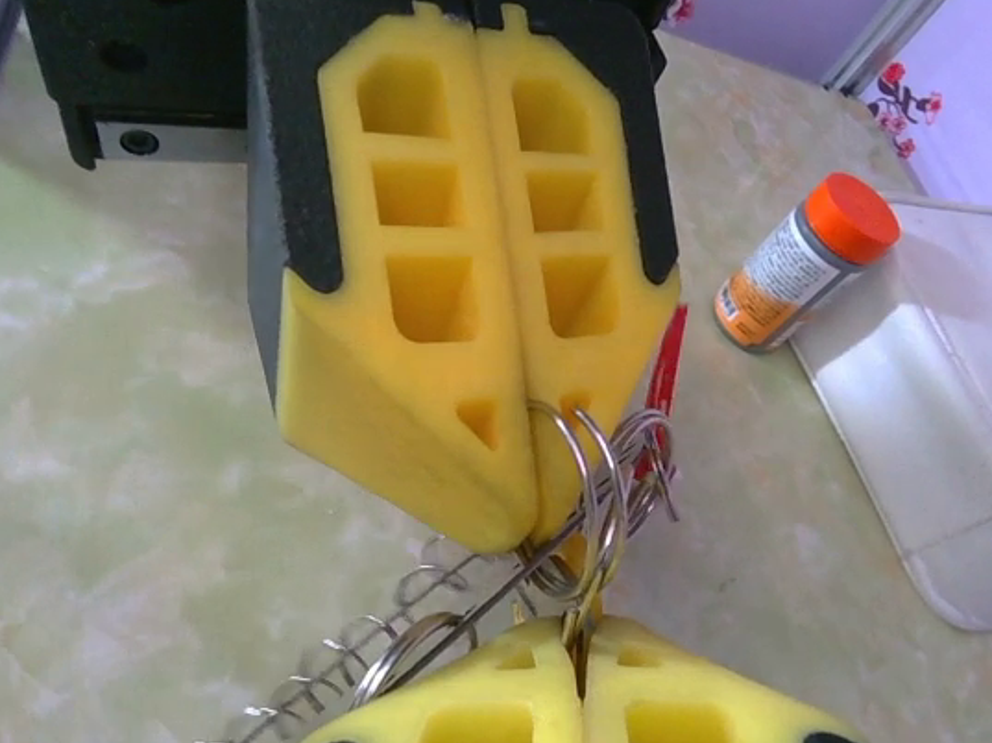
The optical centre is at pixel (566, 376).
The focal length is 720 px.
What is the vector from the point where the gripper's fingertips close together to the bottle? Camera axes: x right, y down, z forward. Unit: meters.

[0.143, -0.114, 0.283]

